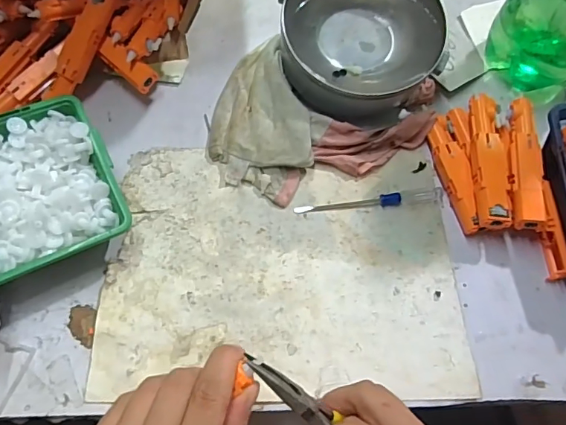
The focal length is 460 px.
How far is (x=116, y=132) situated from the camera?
0.42 m

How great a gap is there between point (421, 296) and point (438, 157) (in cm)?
12.5

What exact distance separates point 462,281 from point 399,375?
94 mm

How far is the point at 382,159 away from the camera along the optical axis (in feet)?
1.38

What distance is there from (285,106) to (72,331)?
251 mm

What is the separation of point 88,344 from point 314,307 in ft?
0.55

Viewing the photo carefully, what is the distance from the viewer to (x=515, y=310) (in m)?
0.37

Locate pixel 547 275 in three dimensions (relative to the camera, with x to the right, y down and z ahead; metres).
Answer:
(0.212, 0.049, 0.386)

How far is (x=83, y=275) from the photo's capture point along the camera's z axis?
357mm

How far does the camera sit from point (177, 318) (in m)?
0.35

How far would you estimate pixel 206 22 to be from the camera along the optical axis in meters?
0.48

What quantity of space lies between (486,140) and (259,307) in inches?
9.23

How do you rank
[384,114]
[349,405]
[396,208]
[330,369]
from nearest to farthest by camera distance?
1. [349,405]
2. [330,369]
3. [396,208]
4. [384,114]

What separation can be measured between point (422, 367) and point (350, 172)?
6.54 inches

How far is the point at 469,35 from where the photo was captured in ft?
1.60

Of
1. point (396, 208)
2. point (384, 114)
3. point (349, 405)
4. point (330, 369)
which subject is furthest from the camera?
point (384, 114)

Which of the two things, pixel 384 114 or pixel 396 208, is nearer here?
pixel 396 208

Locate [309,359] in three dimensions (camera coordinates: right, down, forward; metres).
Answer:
(0.019, 0.107, 0.344)

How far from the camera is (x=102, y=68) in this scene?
0.43 m

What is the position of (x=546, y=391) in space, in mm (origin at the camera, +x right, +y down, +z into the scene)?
(187, 127, 347)

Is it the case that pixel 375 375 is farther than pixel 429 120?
No

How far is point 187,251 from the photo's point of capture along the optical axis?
1.217ft

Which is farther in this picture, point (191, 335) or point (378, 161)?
point (378, 161)
